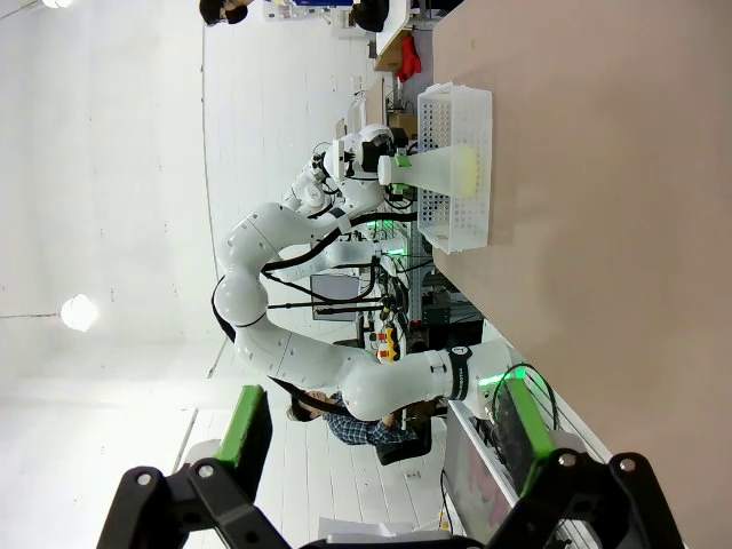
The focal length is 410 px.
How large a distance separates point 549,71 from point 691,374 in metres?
0.393

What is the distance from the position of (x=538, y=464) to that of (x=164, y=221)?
16.586ft

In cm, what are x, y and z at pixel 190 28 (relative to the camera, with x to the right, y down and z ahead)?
(-203.2, -289.4, 382.3)

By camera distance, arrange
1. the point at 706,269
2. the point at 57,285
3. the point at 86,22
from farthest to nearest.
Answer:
1. the point at 57,285
2. the point at 86,22
3. the point at 706,269

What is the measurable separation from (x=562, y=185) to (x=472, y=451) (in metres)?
0.785

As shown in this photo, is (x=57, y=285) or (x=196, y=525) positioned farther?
(x=57, y=285)

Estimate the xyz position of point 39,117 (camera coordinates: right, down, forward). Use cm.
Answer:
(-407.6, -202.8, 368.5)

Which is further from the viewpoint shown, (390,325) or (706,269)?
(390,325)

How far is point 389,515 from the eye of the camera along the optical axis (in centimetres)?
251.5

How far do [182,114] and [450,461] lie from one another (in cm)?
449.8

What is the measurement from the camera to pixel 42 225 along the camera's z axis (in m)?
4.097

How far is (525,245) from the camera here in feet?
1.864

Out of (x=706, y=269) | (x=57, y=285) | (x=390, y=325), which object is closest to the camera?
(x=706, y=269)

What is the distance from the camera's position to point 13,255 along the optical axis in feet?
12.670

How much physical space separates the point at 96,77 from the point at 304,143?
9.023 feet

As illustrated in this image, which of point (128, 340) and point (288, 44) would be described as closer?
point (288, 44)

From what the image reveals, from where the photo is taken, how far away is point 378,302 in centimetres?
244.2

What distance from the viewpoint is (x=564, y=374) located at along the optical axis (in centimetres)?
47.7

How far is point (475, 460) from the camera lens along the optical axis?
3.239 feet

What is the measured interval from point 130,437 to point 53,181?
129.53 inches

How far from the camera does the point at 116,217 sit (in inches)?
169.87

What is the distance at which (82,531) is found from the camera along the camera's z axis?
6.751 feet

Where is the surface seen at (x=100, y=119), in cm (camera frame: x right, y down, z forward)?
(-316.4, -190.4, 391.8)
